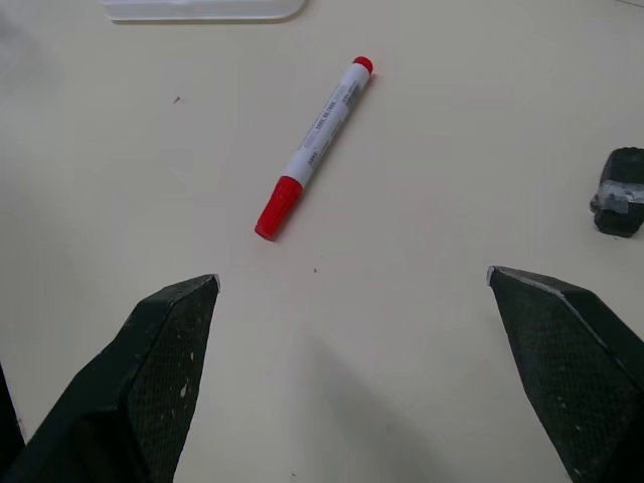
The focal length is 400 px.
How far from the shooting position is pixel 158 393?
0.215 ft

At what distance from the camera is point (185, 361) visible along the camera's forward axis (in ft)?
0.255

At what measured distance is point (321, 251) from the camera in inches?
7.34

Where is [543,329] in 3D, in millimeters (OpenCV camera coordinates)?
(44, 17, 77)

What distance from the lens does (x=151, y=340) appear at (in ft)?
0.212

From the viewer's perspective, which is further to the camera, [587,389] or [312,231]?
[312,231]

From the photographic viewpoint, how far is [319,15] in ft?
0.906

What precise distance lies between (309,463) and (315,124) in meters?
0.157

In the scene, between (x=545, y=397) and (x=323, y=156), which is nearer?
(x=545, y=397)

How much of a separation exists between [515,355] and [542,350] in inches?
0.53

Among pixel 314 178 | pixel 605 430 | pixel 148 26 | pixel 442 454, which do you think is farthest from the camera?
pixel 148 26

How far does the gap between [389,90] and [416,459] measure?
0.187m

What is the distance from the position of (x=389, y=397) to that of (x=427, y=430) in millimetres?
18

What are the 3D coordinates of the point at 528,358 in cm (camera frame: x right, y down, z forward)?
(4.4, 2.4, 8.3)

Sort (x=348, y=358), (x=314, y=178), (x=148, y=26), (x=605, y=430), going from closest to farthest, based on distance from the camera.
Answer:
1. (x=605, y=430)
2. (x=348, y=358)
3. (x=314, y=178)
4. (x=148, y=26)

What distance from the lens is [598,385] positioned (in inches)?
2.47

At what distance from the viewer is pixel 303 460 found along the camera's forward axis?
0.142m

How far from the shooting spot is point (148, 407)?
62mm

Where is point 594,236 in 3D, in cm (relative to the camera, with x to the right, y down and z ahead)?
(11.4, -0.3, 16.4)

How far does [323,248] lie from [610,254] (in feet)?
0.389

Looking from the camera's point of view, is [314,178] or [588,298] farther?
[314,178]

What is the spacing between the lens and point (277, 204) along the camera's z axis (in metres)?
0.191
